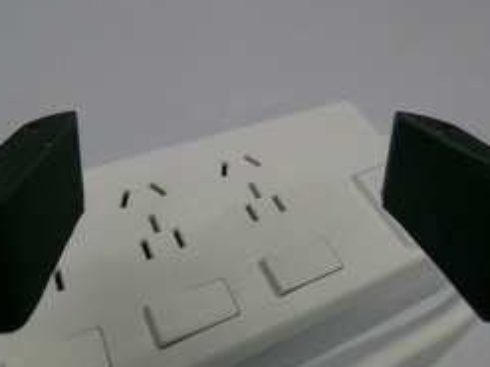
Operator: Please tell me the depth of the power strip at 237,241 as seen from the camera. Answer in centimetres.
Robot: Somewhere near 16 centimetres.
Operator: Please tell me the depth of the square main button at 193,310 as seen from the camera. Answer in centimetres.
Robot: Somewhere near 14 centimetres.
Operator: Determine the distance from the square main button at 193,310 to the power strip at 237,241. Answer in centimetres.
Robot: That's roughly 3 centimetres.
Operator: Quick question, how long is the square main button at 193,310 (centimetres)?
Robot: I'd put the square main button at 193,310 at 3 centimetres.
